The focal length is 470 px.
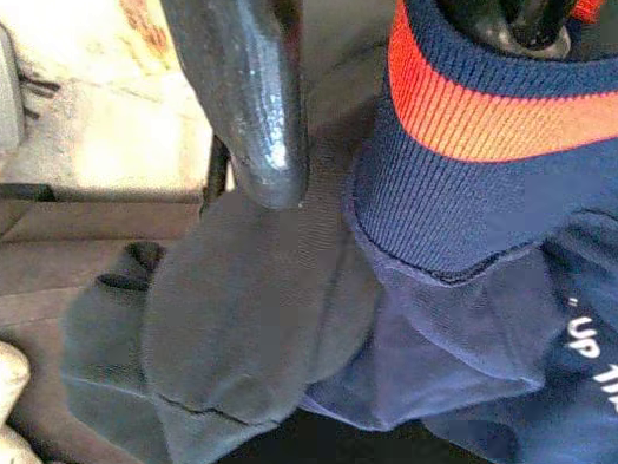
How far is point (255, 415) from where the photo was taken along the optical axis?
13.2 cm

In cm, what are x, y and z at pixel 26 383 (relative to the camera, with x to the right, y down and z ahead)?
(-35.4, 18.9, 59.8)

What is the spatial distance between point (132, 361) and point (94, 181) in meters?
0.90

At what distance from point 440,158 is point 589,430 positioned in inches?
6.06

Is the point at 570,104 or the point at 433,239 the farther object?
the point at 433,239

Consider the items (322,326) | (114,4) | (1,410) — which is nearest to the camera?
(322,326)

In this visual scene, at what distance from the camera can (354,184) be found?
10.1 centimetres

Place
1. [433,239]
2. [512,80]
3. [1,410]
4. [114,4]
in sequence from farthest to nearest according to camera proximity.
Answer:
[114,4] > [1,410] > [433,239] > [512,80]

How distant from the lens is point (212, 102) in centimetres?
7.0

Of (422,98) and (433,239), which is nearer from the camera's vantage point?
(422,98)

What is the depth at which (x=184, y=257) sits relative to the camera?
5.15 inches

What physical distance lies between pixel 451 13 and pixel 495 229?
41mm

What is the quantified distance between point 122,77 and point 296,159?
0.84 meters

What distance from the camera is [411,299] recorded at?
0.11m

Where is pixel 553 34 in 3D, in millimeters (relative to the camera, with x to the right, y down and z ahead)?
(35, -28, 64)

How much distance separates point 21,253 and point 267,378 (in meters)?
0.67

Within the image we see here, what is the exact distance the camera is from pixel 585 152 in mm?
68

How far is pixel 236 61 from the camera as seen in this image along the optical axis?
0.06 metres

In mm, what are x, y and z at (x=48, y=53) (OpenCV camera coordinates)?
(-434, -298, 804)

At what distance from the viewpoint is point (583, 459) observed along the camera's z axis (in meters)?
0.18

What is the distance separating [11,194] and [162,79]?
12.47 inches

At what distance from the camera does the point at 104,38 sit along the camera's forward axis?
2.557 ft

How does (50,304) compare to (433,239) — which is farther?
(50,304)
